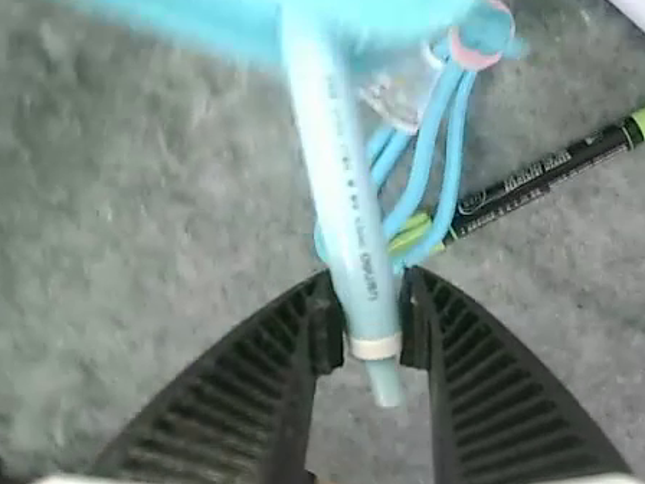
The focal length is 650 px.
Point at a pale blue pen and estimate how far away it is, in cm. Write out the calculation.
Pixel: (336, 160)
Edge pixels: (315, 212), (376, 200)
Size in pixels = sqrt((376 - 315)**2 + (212 - 200)**2) = 62 px
Real size ~ 1.2 cm
Depth = focal length * real size / size in pixels = 650 * 1.2 / 62 = 12.6 cm
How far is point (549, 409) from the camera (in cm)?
9.4
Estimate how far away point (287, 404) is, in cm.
9.5
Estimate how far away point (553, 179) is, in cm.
22.4
